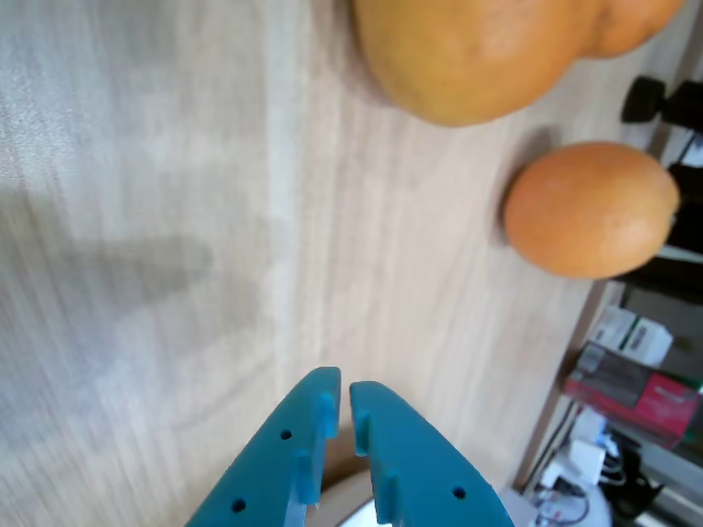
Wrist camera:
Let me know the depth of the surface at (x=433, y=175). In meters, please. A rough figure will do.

About 0.19 meters

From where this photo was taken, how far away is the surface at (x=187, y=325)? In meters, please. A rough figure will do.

About 0.14 meters

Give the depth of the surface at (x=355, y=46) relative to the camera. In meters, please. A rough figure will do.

About 0.14 meters

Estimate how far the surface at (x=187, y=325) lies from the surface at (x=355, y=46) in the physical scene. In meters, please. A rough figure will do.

About 0.12 meters

